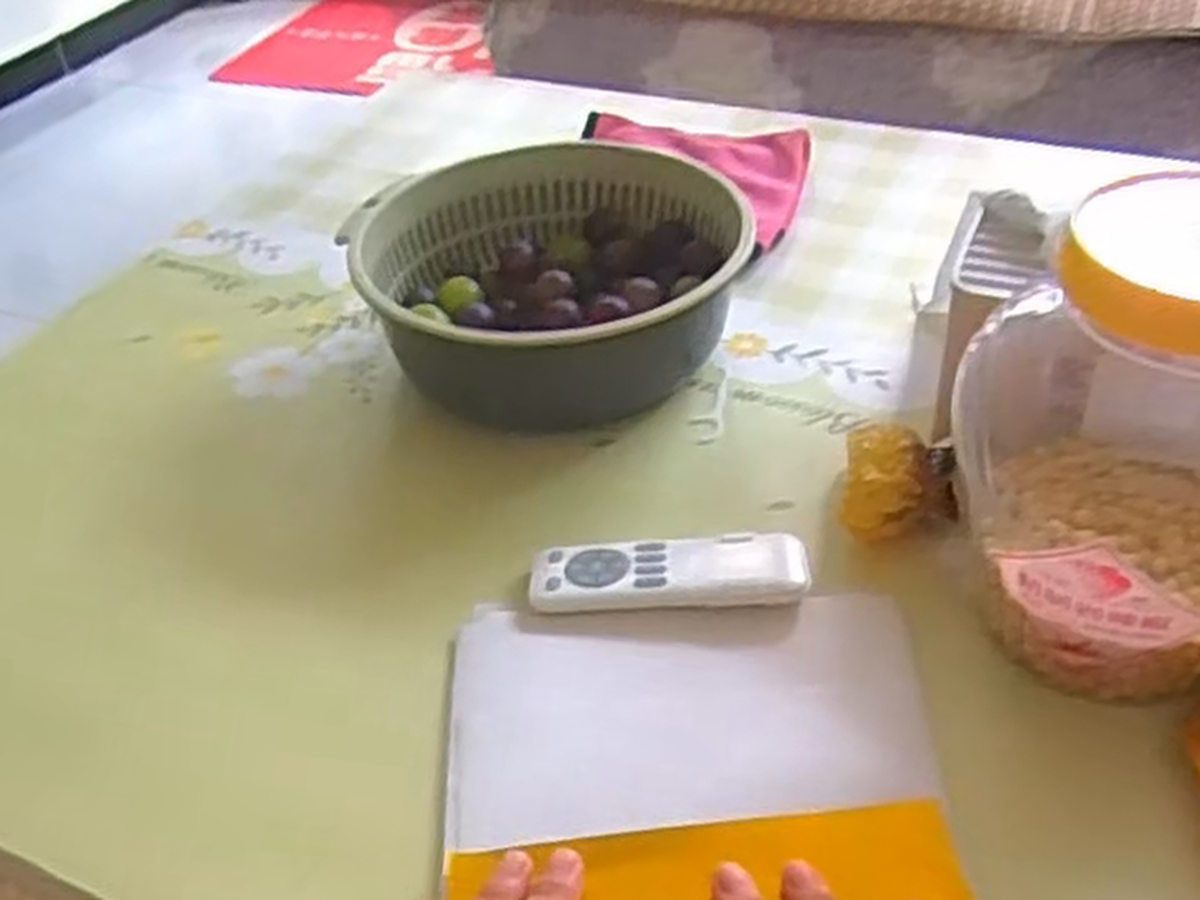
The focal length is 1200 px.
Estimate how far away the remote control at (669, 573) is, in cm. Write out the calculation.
Opposite edges: (529, 582), (810, 566)
Physical size parallel to the image plane ≈ 13.1 cm
Size in the image = √((810 - 529)² + (582 - 566)²) = 281 px
Distance from the camera = focal length × physical size / size in the image = 1200 × 13.1 / 281 = 55.9 cm
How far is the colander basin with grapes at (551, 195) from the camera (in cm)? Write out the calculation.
Opposite edges: (342, 246), (754, 246)
Physical size parallel to the image plane ≈ 24.6 cm
Size in the image = 754 - 342 = 412 px
Distance from the camera = focal length × physical size / size in the image = 1200 × 24.6 / 412 = 71.7 cm
